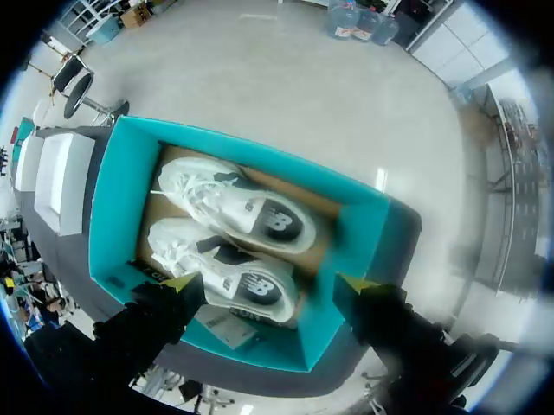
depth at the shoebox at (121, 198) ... 25 centimetres
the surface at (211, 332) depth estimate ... 23 centimetres
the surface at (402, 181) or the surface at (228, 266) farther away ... the surface at (402, 181)
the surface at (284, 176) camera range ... 30 centimetres
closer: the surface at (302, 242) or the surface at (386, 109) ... the surface at (302, 242)
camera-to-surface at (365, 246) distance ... 21 centimetres
